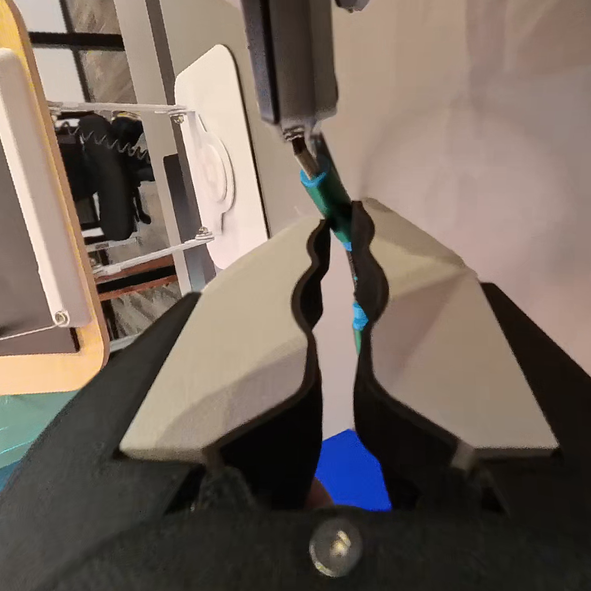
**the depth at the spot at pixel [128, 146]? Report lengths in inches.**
64.3 inches

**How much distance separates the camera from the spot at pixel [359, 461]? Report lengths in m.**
0.349 metres

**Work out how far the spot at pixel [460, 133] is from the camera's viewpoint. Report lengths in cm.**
20.4 centimetres

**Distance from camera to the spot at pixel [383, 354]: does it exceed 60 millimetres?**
Yes

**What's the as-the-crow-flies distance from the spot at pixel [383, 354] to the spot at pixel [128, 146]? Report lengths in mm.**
1775 millimetres

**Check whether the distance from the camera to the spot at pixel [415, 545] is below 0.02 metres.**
No

